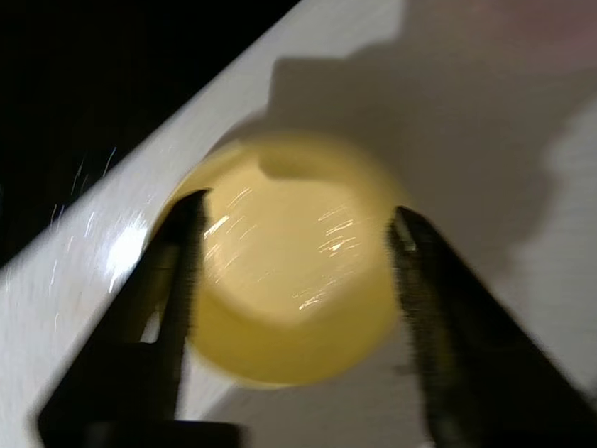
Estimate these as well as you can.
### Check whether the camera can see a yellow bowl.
Yes.

